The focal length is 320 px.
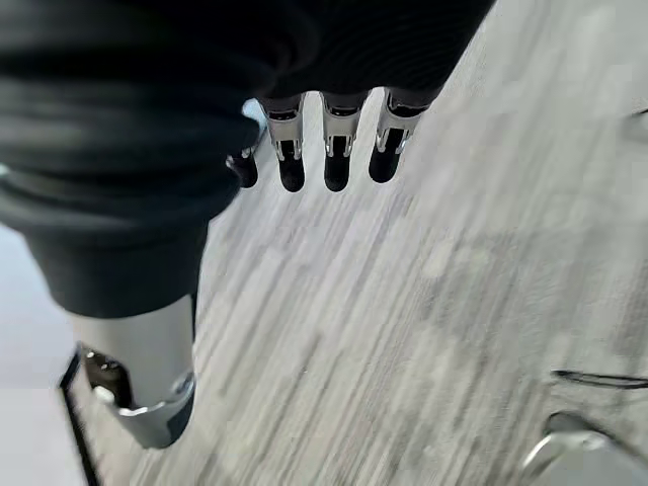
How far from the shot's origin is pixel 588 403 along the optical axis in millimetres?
458

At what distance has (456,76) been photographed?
73.9 cm

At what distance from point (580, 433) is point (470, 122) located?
589 mm

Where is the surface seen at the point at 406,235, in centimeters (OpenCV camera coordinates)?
(21.2, -5.0, 69.4)

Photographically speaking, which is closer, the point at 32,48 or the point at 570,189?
the point at 32,48

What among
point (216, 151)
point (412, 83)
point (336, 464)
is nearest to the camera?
point (216, 151)

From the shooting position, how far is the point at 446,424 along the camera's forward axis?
0.544 meters

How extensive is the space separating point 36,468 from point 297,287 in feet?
3.550

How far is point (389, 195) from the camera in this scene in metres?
0.751

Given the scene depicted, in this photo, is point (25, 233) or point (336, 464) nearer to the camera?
point (25, 233)

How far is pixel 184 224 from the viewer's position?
6.5cm

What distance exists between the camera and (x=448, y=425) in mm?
542

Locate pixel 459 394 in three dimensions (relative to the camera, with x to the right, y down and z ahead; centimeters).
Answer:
(25.4, 22.9, 54.4)

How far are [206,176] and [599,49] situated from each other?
84.4 centimetres

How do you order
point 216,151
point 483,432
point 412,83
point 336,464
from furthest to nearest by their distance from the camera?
point 336,464
point 483,432
point 412,83
point 216,151

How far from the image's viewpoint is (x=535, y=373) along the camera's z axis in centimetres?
50.3

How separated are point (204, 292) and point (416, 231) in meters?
0.713

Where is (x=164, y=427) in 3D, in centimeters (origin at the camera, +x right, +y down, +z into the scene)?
(-3.9, 4.6, 8.7)

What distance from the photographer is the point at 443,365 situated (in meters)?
0.569

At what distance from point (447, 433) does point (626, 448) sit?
0.758 feet

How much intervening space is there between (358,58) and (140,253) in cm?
6.8

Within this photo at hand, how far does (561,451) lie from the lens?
461 millimetres

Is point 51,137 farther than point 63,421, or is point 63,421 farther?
point 63,421
